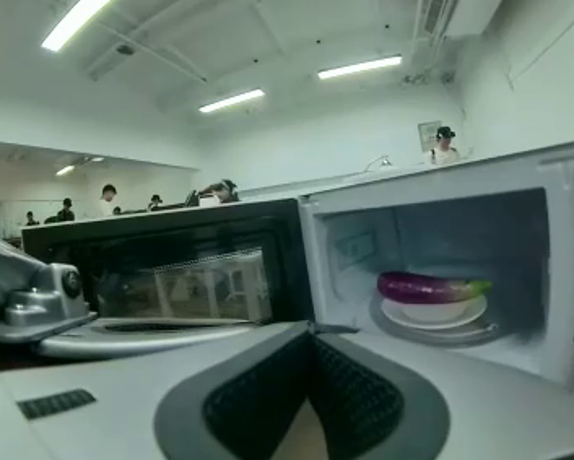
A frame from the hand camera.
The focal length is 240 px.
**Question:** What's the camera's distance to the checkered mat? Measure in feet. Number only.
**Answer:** not in frame

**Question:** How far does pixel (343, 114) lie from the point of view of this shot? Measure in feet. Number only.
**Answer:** 13.3

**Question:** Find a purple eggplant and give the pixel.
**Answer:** (433, 288)

